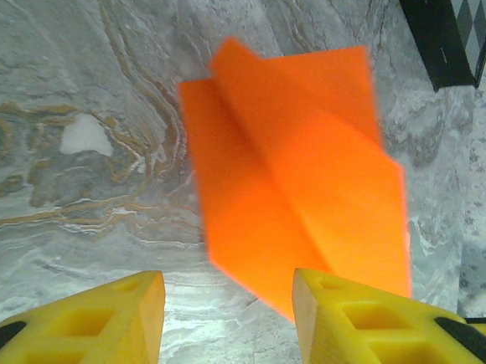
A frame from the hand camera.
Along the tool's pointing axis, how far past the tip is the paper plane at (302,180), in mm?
68 mm.

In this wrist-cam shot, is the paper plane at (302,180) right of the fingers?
Yes.

